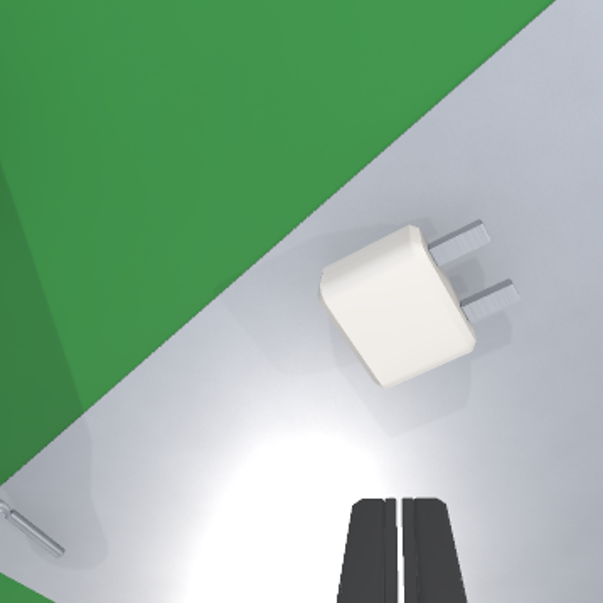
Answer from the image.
Where is the drill bit relative to my fingertips, in my own frame, in cm? No need to be exact.
left 15 centimeters, down 10 centimeters, forward 8 centimeters
Where is the charger relative to my fingertips, in my own frame, in cm? No need to be exact.
right 0 centimeters, up 1 centimeter, forward 7 centimeters
What's the camera's distance to the surface at (x=565, y=438), in cm? No need to be exact.
22 centimeters
how far sideways is the surface at (x=565, y=438) from the tool tip
In cm, please. No need to be exact.
right 6 centimeters
